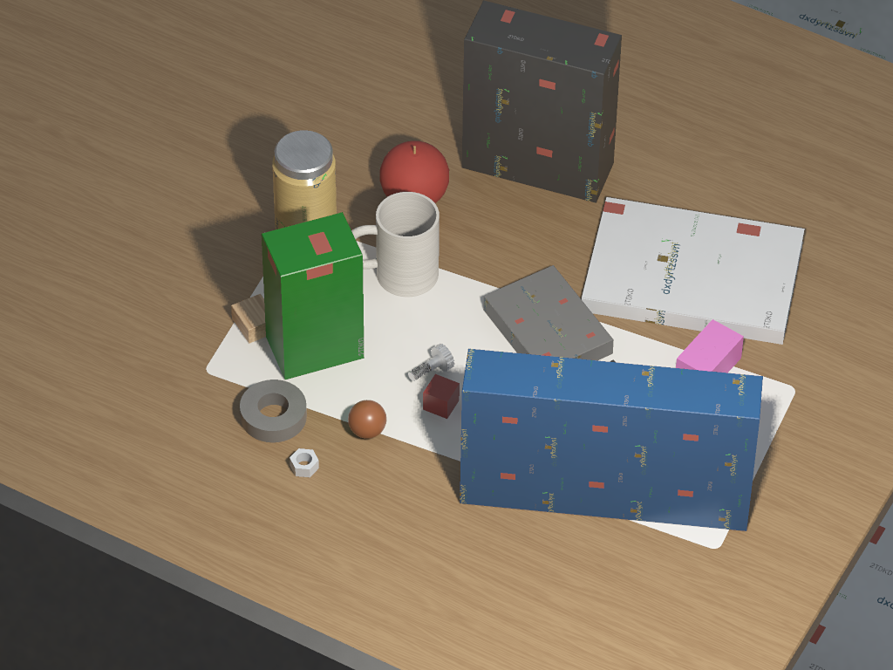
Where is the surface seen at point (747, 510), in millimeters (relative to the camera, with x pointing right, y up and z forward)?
(302, -176, 3618)

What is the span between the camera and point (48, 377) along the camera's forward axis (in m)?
3.77

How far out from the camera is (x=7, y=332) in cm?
380.7

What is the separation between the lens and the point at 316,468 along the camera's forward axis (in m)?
3.69

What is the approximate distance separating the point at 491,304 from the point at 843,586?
86.3 centimetres

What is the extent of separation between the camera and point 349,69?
4.06m

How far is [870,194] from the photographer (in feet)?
12.94

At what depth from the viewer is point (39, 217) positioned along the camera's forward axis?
391.3cm

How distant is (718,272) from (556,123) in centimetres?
23.5

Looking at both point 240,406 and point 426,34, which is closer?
point 240,406

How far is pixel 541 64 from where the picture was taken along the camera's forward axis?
380.2 cm

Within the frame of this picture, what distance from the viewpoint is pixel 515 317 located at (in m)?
3.79

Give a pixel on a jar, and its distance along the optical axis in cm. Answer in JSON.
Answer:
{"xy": [303, 179], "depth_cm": 380.4}

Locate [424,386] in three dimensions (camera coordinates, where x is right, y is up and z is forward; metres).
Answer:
(-0.023, -0.054, 3.764)

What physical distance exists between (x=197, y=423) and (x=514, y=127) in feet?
1.58

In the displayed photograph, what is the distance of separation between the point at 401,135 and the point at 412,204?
19.0 centimetres

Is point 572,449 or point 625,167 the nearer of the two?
point 572,449

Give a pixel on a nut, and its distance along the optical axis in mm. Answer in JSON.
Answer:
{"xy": [303, 468], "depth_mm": 3675}

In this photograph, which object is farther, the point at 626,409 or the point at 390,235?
the point at 390,235
